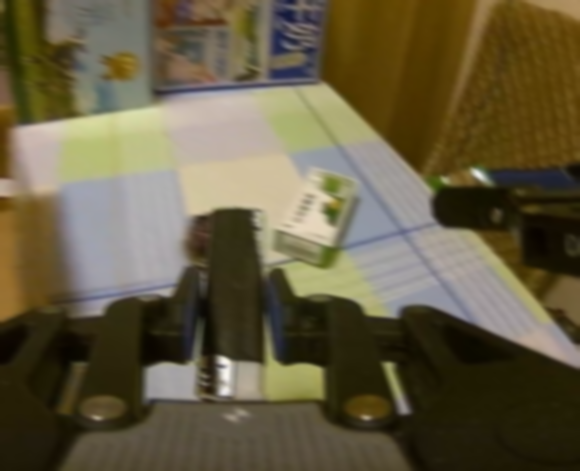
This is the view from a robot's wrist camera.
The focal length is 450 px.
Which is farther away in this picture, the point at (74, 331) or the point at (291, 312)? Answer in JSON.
{"estimate": "point at (291, 312)"}
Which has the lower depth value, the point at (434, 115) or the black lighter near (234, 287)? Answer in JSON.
{"estimate": "black lighter near (234, 287)"}
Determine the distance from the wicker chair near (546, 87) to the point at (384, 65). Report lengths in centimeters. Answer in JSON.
{"estimate_cm": 35.4}
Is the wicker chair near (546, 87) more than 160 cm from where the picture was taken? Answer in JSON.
{"estimate": false}
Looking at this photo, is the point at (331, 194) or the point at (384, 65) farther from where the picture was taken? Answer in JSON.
{"estimate": "point at (384, 65)"}
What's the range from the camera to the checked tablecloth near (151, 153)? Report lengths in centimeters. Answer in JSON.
{"estimate_cm": 54.9}
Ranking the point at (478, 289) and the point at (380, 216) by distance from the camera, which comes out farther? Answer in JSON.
{"estimate": "point at (380, 216)"}
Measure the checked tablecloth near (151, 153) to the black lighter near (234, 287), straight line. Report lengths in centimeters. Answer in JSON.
{"estimate_cm": 46.2}
